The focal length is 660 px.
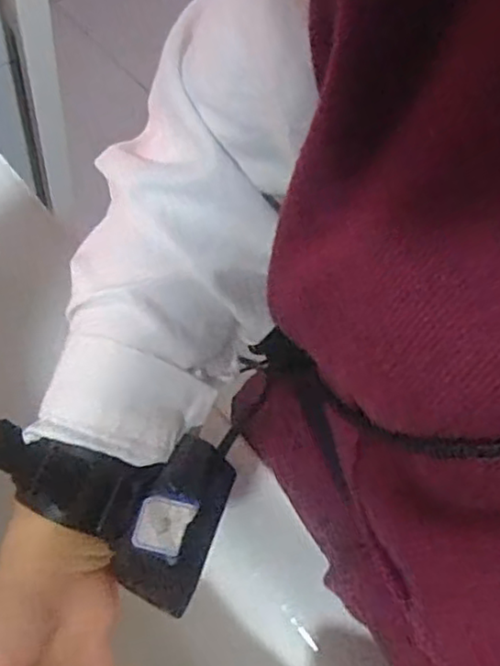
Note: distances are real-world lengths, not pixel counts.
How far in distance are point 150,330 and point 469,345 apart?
0.146m

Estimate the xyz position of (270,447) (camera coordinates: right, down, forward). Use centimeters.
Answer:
(0.8, 6.5, 39.6)

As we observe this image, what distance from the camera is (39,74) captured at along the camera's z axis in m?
0.588

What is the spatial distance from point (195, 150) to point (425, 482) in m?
0.159

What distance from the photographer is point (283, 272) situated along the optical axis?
0.814 ft

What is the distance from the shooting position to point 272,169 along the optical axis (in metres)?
0.275

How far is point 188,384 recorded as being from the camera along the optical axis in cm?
30.6

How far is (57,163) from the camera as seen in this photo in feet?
2.196

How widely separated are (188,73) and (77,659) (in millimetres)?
265

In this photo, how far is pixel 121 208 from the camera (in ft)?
0.975

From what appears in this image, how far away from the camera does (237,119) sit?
0.879 ft

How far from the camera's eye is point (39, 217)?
1.583ft

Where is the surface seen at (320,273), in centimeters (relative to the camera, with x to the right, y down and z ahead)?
(2.1, -2.1, 22.7)

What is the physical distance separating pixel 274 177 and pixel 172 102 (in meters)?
0.059

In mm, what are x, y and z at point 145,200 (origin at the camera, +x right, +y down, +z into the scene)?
(-48, -60, 289)

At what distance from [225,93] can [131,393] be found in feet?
0.434

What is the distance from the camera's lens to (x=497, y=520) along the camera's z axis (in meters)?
0.201
